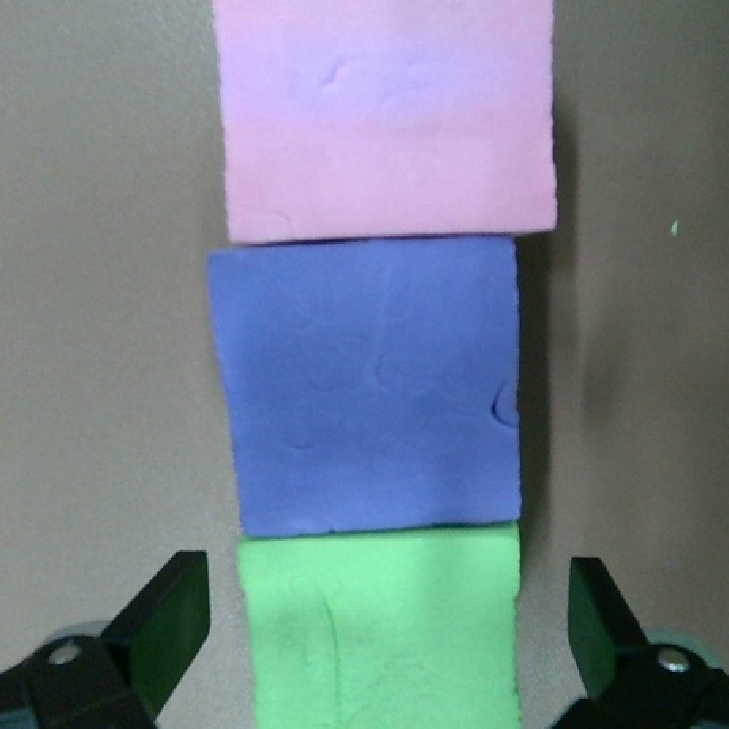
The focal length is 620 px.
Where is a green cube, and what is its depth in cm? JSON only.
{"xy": [378, 625], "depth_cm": 12.6}
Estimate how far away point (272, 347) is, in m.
0.117
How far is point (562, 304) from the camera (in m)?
0.174
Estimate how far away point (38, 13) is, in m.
0.162
